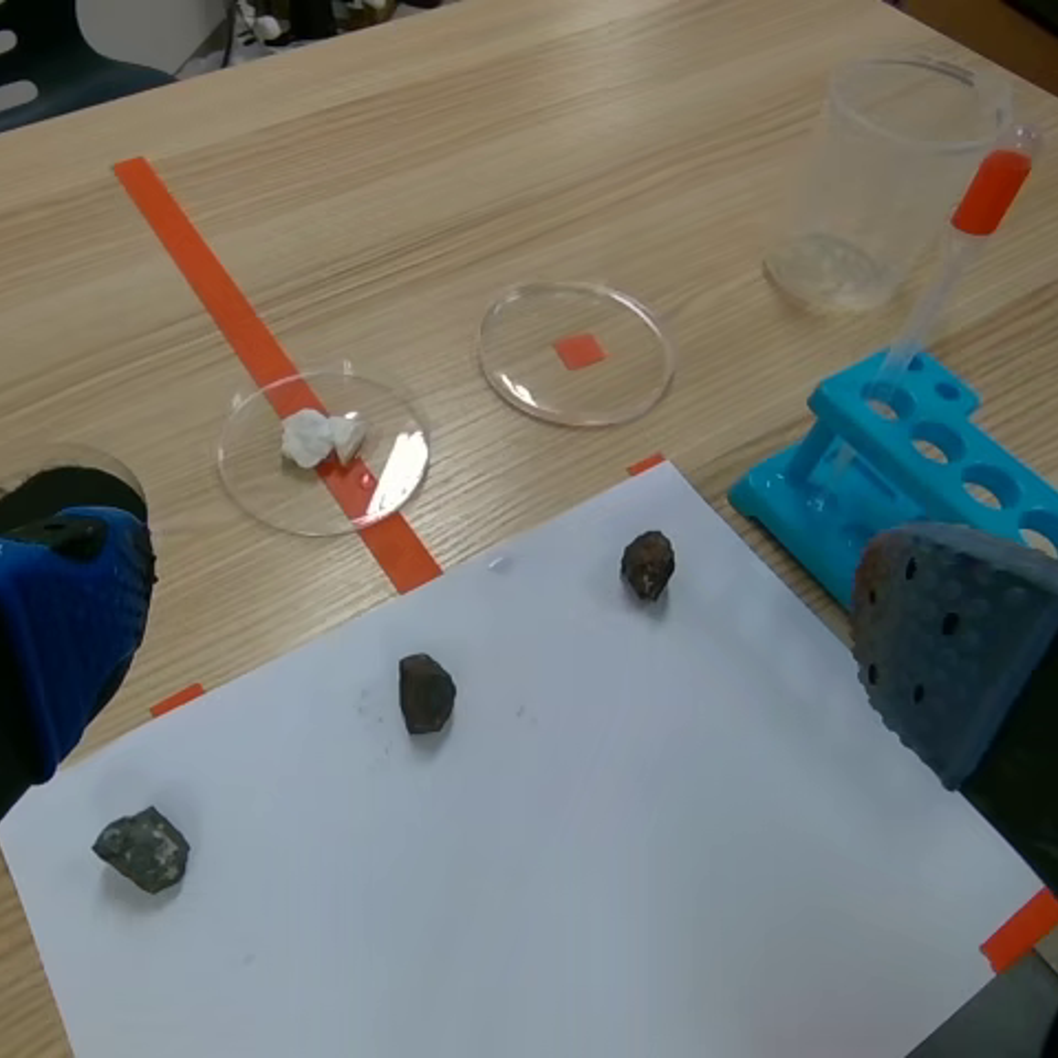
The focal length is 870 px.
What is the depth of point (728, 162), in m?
0.490
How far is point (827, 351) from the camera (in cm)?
40.9
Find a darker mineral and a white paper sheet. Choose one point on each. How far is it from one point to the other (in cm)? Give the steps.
Darker mineral: pixel (139, 847), depth ≈ 26.0 cm
White paper sheet: pixel (664, 847), depth ≈ 28.2 cm
Offset in the image plane ≈ 16.5 cm
Depth offset = 28.2 − 26.0 = 2.2 cm
Total distance = √(offset in the image plane² + depth offset²) = √(16.5² + 2.2²) = 16.6 cm
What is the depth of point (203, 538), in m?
0.344
